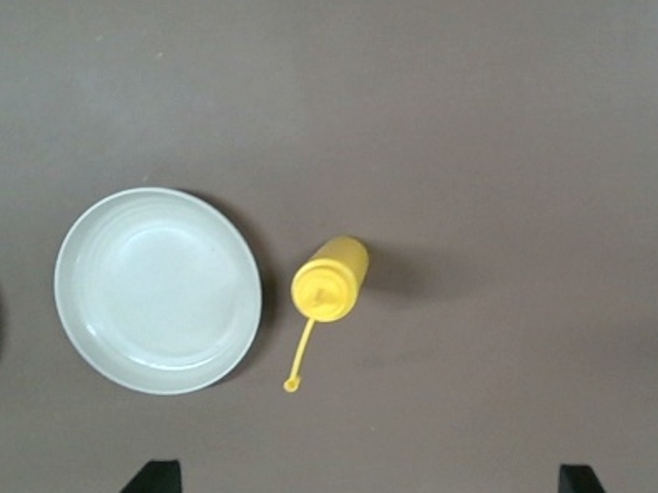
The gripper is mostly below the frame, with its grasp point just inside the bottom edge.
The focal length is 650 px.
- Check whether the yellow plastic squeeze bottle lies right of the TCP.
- No.
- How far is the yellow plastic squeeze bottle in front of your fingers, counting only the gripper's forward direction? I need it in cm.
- 30 cm.
